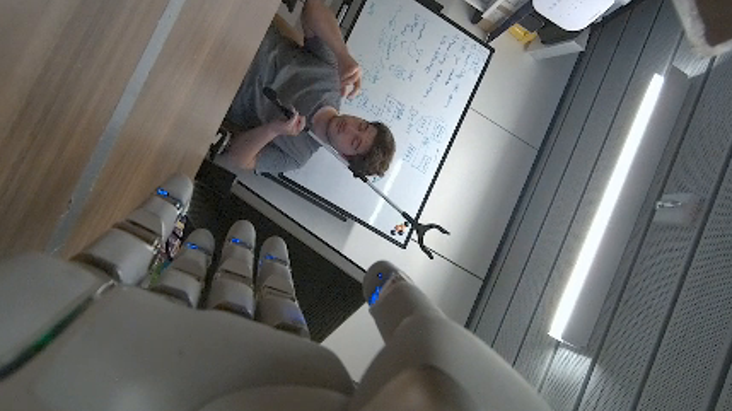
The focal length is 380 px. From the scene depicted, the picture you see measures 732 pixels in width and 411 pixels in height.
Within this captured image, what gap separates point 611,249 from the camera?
182.5 centimetres

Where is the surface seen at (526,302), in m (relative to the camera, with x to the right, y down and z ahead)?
(0.831, 0.486, 2.169)

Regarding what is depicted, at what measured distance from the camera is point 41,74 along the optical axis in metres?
0.129

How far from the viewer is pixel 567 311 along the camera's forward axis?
1.780 m

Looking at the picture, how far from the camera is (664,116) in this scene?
6.369ft

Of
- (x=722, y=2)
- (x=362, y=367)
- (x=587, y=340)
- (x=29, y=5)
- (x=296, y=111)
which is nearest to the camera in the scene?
(x=29, y=5)

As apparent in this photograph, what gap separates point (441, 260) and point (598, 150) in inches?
38.92

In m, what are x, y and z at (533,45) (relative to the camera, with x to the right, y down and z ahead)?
(1.038, -0.947, 2.676)

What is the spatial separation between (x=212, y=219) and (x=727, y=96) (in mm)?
2109

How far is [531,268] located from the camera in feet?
7.430

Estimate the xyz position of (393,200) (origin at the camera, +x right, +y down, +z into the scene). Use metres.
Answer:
(0.132, -0.023, 2.148)

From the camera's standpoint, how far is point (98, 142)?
189 millimetres

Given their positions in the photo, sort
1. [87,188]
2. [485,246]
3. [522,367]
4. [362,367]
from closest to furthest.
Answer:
[87,188] < [522,367] < [362,367] < [485,246]

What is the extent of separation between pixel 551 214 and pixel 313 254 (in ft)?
6.598

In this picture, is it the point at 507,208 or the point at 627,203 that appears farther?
the point at 507,208

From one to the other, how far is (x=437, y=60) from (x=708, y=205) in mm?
1316

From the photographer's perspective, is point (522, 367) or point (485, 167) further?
point (485, 167)

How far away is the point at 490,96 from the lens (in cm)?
266.0

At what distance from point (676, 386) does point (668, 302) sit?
28.5 centimetres

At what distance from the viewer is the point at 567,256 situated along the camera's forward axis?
2.097m

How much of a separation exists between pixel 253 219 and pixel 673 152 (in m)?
1.968

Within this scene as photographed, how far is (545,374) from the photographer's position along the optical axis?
185.9 centimetres

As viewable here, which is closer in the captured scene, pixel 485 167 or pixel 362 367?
pixel 362 367
